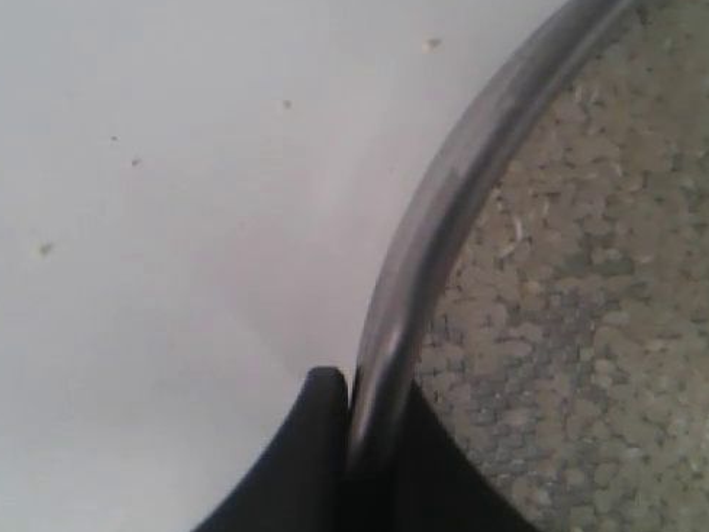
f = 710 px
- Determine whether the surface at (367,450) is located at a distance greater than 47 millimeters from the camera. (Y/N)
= Y
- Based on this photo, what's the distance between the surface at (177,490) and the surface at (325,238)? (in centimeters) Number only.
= 6
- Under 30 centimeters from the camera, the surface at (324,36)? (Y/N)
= Y
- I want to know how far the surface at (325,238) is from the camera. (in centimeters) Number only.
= 15
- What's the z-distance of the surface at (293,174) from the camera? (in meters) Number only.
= 0.15
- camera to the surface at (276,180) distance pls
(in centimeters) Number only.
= 15
